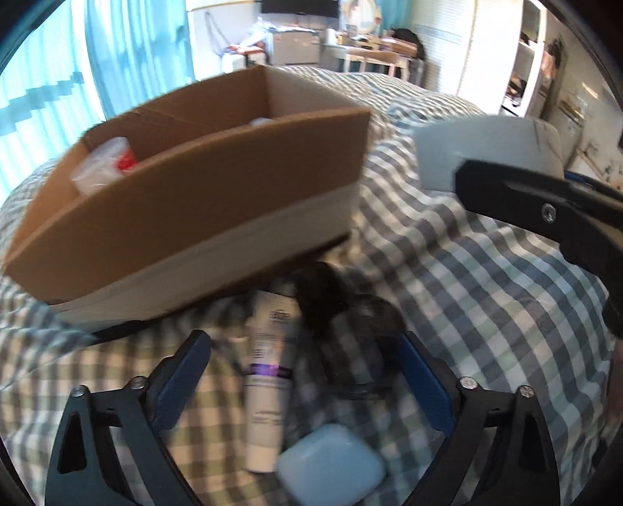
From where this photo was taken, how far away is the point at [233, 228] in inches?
Its depth is about 4.3 inches.
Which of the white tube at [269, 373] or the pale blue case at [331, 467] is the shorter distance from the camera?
Looks like the pale blue case.
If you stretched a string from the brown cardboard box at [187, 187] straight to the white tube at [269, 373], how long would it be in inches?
Somewhere around 4.3 inches.
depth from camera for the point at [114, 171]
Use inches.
Roughly 5.5 inches from the viewpoint.
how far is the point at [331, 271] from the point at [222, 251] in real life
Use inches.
Best guess: 3.0 inches.
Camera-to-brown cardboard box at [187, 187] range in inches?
The camera is 3.2 inches from the brown cardboard box at [187, 187].
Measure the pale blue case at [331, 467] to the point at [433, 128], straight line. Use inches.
About 6.5 inches, straight-line.
